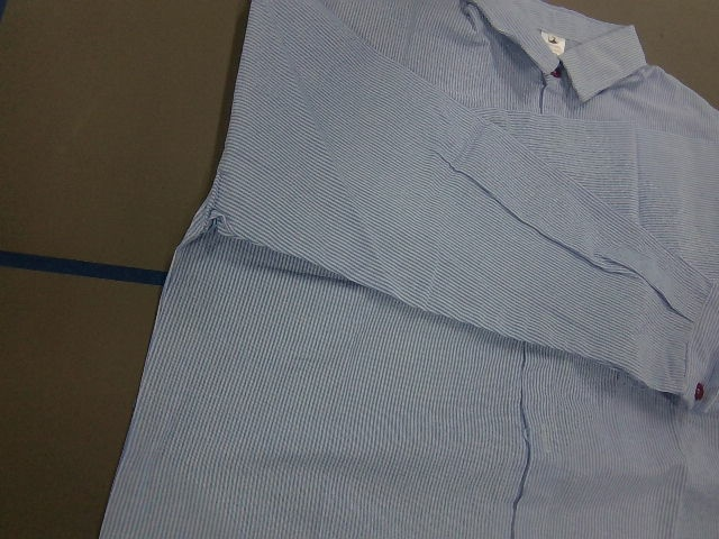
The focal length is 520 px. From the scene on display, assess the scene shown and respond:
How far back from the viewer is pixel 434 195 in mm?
416

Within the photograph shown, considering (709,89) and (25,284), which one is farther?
(709,89)

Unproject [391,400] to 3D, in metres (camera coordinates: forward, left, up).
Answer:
(0.367, -0.022, -0.090)

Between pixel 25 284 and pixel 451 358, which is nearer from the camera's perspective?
pixel 25 284

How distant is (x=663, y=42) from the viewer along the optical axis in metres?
0.535

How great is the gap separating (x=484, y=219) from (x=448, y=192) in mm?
36

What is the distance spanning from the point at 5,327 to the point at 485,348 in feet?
1.060

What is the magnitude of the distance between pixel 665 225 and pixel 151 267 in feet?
1.417

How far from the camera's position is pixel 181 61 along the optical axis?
15.57 inches

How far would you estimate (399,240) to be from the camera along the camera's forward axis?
1.288ft

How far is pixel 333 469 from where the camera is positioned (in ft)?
1.129

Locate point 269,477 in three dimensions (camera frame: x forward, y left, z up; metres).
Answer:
(0.335, 0.058, -0.132)

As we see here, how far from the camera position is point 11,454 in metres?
0.305

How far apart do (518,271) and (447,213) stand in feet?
0.238

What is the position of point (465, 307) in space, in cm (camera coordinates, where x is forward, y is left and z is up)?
(39.6, -8.0, -2.6)

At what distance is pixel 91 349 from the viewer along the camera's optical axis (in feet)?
1.083

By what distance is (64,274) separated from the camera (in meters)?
0.337

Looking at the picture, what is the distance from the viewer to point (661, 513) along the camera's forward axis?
1.293 ft

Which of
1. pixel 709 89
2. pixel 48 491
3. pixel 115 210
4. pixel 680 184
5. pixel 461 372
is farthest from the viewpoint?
pixel 709 89

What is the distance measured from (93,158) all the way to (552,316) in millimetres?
358

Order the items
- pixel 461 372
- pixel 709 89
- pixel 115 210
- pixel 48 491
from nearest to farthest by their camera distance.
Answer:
pixel 48 491 → pixel 115 210 → pixel 461 372 → pixel 709 89

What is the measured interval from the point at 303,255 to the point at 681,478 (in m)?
0.340

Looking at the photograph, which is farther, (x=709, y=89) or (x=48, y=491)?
(x=709, y=89)
